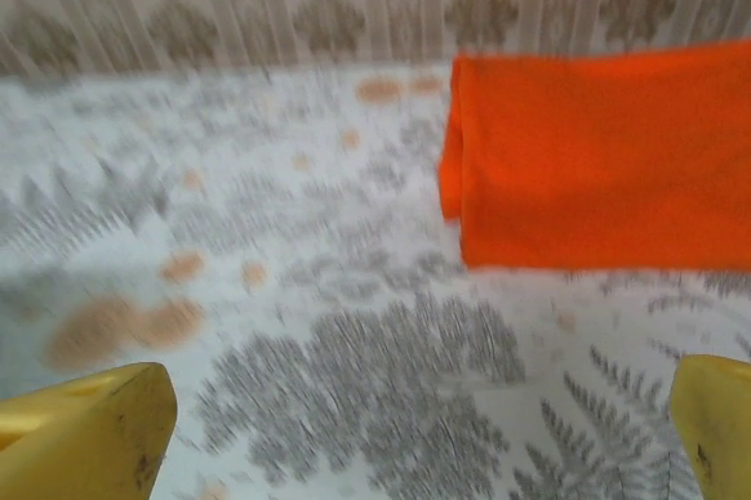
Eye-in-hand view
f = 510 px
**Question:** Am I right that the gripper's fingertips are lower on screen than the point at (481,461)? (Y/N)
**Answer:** N

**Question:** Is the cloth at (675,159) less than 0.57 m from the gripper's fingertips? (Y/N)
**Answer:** Y

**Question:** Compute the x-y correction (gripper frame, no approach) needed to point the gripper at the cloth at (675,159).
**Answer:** 0.160 m right, then 0.041 m down

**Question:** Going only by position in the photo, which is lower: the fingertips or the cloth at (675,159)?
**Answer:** the fingertips

